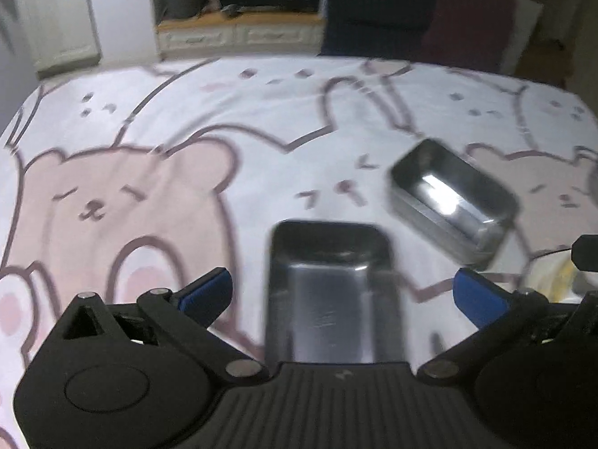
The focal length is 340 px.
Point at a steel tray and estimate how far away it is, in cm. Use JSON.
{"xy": [330, 287], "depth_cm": 29.6}
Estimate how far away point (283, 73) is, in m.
0.506
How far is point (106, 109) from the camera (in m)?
0.405
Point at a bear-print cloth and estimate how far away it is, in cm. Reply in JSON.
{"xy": [119, 188], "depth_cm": 32.5}
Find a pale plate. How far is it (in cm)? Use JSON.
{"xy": [555, 269], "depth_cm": 26.4}
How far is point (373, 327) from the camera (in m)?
0.275
